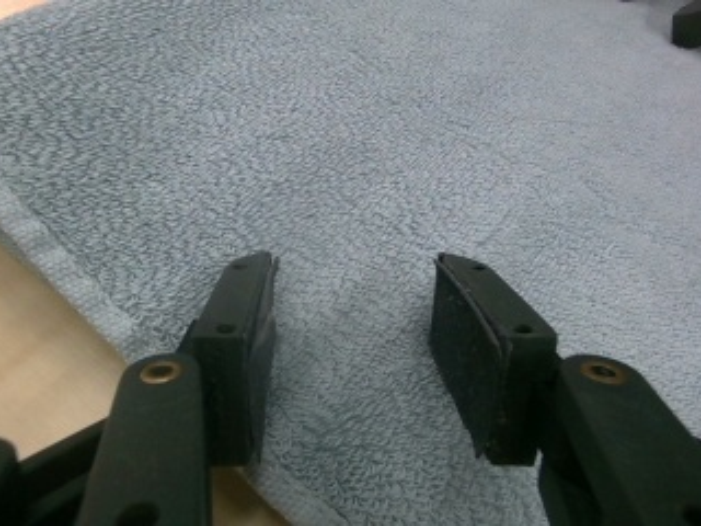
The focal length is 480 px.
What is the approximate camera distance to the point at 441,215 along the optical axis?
0.154m

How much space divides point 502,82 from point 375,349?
0.154 metres

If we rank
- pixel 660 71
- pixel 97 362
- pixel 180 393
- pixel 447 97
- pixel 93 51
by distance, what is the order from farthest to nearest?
pixel 660 71
pixel 447 97
pixel 93 51
pixel 97 362
pixel 180 393

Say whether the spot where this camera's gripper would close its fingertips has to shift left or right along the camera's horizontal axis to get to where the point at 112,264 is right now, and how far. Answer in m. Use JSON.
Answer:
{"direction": "left", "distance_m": 0.049}

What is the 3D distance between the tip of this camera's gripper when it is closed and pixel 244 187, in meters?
0.042

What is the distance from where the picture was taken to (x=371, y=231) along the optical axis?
0.136 m

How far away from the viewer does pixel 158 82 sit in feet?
0.432

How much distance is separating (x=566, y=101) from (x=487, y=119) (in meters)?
0.051

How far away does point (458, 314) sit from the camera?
9.0cm

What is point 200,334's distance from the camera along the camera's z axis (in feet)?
0.227

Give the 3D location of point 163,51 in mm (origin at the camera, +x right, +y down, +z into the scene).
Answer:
(-57, -64, 138)

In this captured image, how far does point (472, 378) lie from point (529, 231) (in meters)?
0.097

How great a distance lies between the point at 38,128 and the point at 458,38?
0.180m

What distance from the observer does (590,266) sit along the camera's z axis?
16.8 centimetres

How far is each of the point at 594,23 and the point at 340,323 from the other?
25.4 cm

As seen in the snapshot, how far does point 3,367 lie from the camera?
0.316 feet

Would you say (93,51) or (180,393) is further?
(93,51)

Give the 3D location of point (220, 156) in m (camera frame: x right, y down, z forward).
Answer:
(-0.036, -0.030, 0.129)

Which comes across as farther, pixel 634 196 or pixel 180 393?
pixel 634 196

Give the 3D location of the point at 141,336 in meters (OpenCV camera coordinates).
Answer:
(-0.040, 0.014, 0.087)

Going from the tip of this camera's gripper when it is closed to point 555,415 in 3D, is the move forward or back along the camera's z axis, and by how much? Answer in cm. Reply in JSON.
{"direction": "back", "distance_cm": 4.1}

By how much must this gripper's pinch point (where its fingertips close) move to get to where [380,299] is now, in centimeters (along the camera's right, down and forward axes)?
(0.7, 0.2, 0.5)

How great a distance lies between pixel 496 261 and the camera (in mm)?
150

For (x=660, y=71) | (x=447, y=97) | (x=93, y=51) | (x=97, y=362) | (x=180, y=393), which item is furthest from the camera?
(x=660, y=71)

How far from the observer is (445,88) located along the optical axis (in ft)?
0.636

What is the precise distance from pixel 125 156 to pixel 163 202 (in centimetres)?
1.6

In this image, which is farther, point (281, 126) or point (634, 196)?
point (634, 196)
